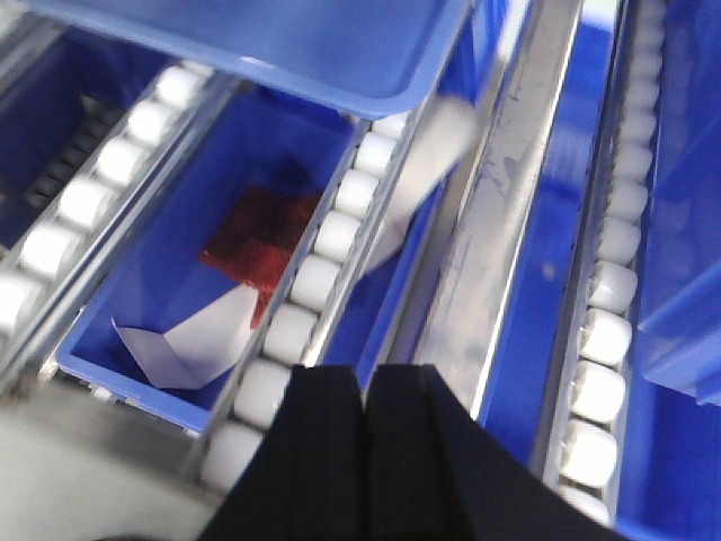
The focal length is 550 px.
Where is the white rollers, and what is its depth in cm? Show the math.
Pixel: (338, 232)
Endpoints: (320, 230), (353, 243)
Size in the image = sqrt((353 - 320)**2 + (243 - 230)**2) = 35 px
Real size ~ 2.2 cm
Distance = focal length * real size / size in the image = 550 * 2.2 / 35 = 34.6 cm
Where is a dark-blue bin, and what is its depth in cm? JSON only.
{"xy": [170, 282], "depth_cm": 83.3}
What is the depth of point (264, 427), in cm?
28.2
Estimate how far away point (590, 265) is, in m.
0.373
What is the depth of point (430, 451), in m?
0.087
